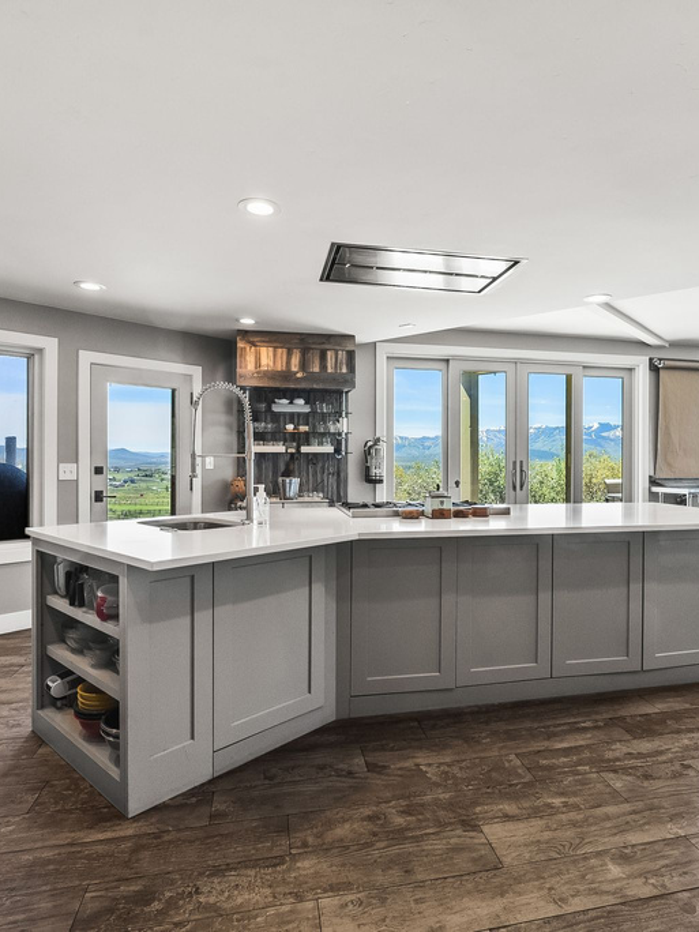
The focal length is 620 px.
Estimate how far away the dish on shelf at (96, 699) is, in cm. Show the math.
Edge pixels: (75, 701), (117, 701)
True size ≈ 16.1 cm
Size in the image = 117 - 75 = 42 px
Distance from the camera = focal length * true size / size in the image = 620 * 16.1 / 42 = 237.7 cm
